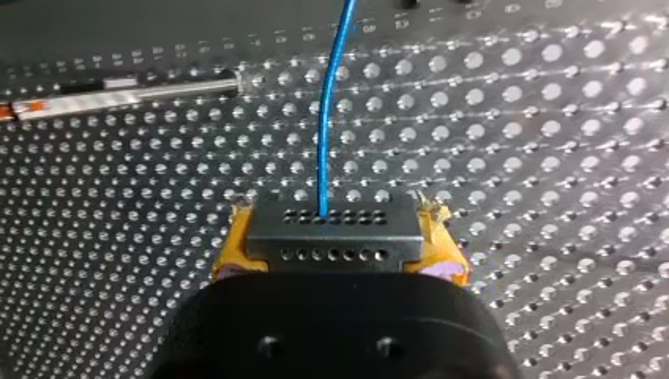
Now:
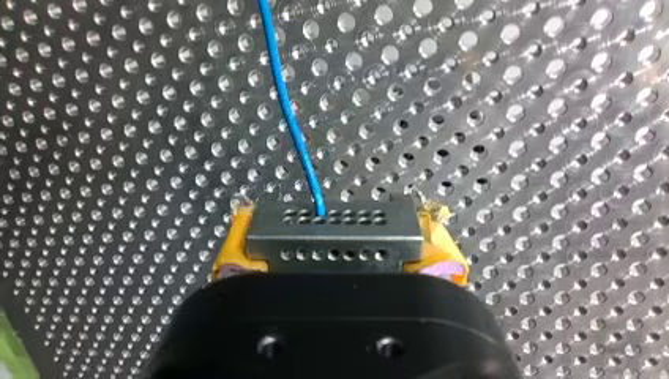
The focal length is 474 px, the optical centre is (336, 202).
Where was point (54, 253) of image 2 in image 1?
[53, 366]
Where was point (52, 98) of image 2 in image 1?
[70, 265]
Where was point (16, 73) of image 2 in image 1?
[49, 243]
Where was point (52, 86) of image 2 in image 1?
[71, 258]
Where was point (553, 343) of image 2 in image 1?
out of view
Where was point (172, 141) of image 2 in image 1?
[146, 312]
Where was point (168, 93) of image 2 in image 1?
[147, 282]
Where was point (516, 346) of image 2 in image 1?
out of view
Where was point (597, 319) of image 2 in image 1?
out of view
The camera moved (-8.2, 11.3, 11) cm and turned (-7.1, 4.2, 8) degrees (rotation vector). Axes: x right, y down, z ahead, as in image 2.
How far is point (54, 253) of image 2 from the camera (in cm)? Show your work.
Same point in image 1: (53, 366)
Lens distortion: small
Corrected for the turn = (53, 366) rotated by (7.1, -4.2, -8) degrees = (39, 348)
Shift in y = 348 - 253 = 95 px
Pixels from centre = 348 - 202 = 146 px
Depth = (focal length × move down - pixels from centre × move ahead) / shift = (474 × 11.3 - 146 × 11) / 95 = (5356.2 - 1606) / 95 = 3750.2 / 95 = 39.5 cm
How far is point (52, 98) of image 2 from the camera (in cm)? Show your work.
Same point in image 1: (70, 265)
Lens distortion: small
Corrected for the turn = (70, 265) rotated by (7.1, -4.2, -8) degrees = (34, 247)
Shift in y = 247 - 98 = 149 px
Pixels from centre = 247 - 202 = 45 px
Depth = (focal length × move down - pixels from centre × move ahead) / shift = (474 × 11.3 - 45 × 11) / 149 = (5356.2 - 495) / 149 = 4861.2 / 149 = 32.6 cm
